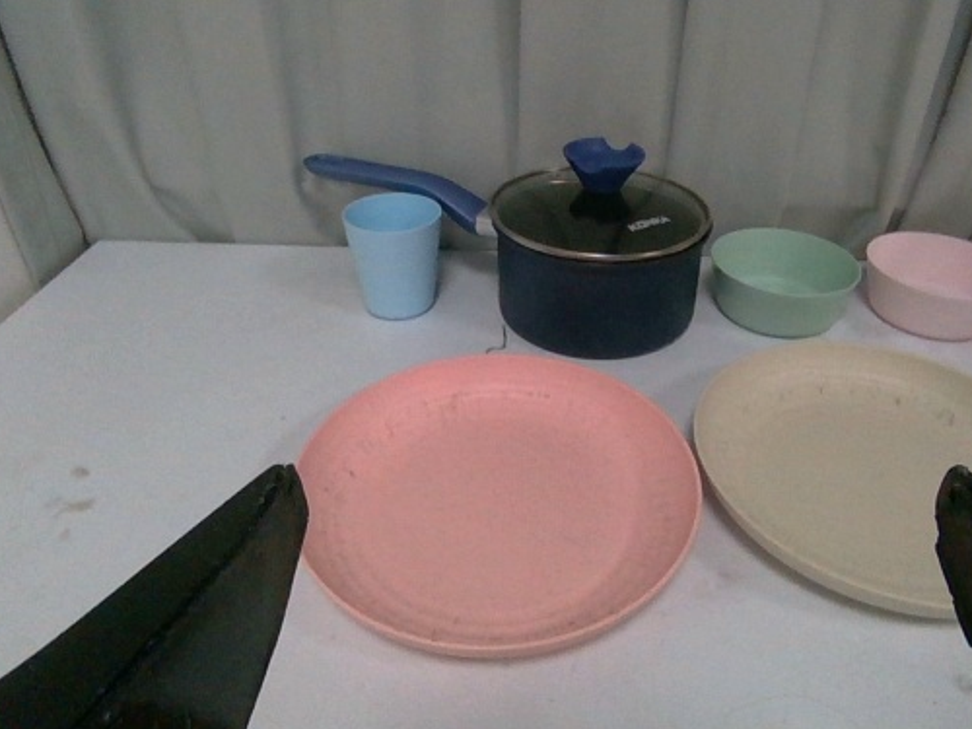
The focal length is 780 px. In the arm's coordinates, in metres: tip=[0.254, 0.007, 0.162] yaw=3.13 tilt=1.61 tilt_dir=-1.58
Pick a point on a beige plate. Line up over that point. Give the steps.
Beige plate: pixel (895, 475)
Where the gripper would land: below the image
Error right in the image ≈ 0.221 m
Error up in the image ≈ 0.288 m
Image right, in the arm's axes = (cos(yaw), sin(yaw)) = (cos(3.13), sin(3.13)) = (-1.000, 0.012)
Image up, in the arm's axes = (-sin(yaw), cos(yaw)) = (-0.012, -1.000)
Move = error right × image right + error up × image up = 0.221 × (-1.000, 0.012) + 0.288 × (-0.012, -1.000) = (-0.224, -0.285) m
New position = tip + move = (0.254, 0.007) + (-0.224, -0.285) = (0.030, -0.278) m
Length of the move = √((-0.224)² + (-0.285)²) = 0.362 m
Lined up to begin with (within 0.02 m)? 0.362 ≥ 0.02, so no
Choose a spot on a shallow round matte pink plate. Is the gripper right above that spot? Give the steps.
Shallow round matte pink plate: pixel (498, 502)
Where the gripper would land: below the image
Error right in the image ≈ -0.019 m
Error up in the image ≈ 0.267 m
Image right, in the arm's axes = (cos(yaw), sin(yaw)) = (cos(3.13), sin(3.13)) = (-1.000, 0.012)
Image up, in the arm's axes = (-sin(yaw), cos(yaw)) = (-0.012, -1.000)
Move = error right × image right + error up × image up = -0.019 × (-1.000, 0.012) + 0.267 × (-0.012, -1.000) = (0.016, -0.267) m
New position = tip + move = (0.254, 0.007) + (0.016, -0.267) = (0.270, -0.260) m
Length of the move = √(0.016² + (-0.267)²) = 0.267 m
Lined up (within 0.02 m)? 0.267 ≥ 0.02, so no
